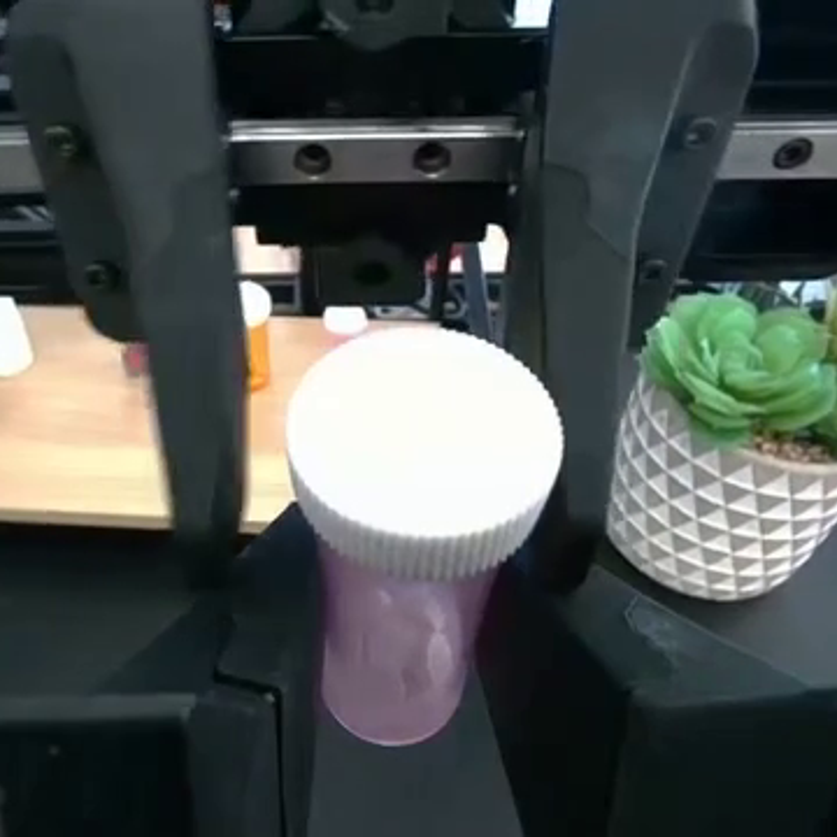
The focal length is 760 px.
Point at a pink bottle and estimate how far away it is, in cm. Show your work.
Location: (424, 421)
Opposite edges: (293, 484), (496, 571)
Apparent size = √((496 - 293)² + (571 - 484)²) = 221 px
Actual size ≈ 2.0 cm
Depth = focal length · actual size / apparent size = 760 · 2.0 / 221 = 6.9 cm
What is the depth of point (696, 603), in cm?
45.8
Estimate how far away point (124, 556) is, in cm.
48.3
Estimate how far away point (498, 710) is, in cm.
8.9
